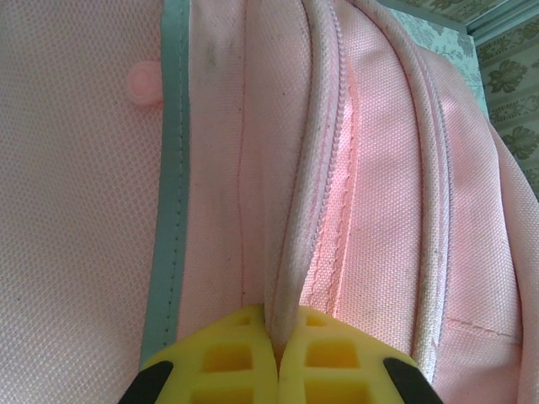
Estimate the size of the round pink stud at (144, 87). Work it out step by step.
Physical size ≈ 1.4 cm
Edges: (143, 61), (145, 107)
Size in pixels = √((145 − 143)² + (107 − 61)²) = 46 px
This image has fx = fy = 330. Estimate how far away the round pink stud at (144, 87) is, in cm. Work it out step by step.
Depth = focal length × physical size ÷ size in pixels = 330 × 1.4 ÷ 46 = 10.0 cm
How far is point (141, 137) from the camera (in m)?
0.10
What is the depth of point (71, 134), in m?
0.10
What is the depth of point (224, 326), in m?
0.08
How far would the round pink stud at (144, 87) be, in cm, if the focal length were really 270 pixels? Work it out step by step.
Depth = focal length × physical size ÷ size in pixels = 270 × 1.4 ÷ 46 = 8.2 cm
